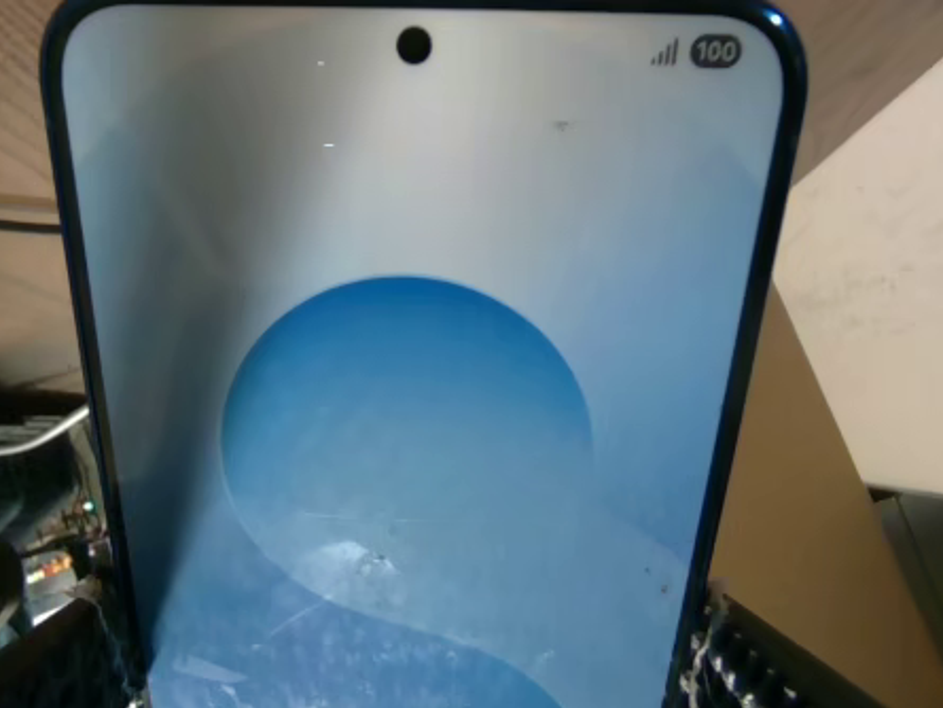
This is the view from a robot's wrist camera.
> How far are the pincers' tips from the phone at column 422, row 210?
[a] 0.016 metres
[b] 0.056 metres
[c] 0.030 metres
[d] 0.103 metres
[b] 0.056 metres
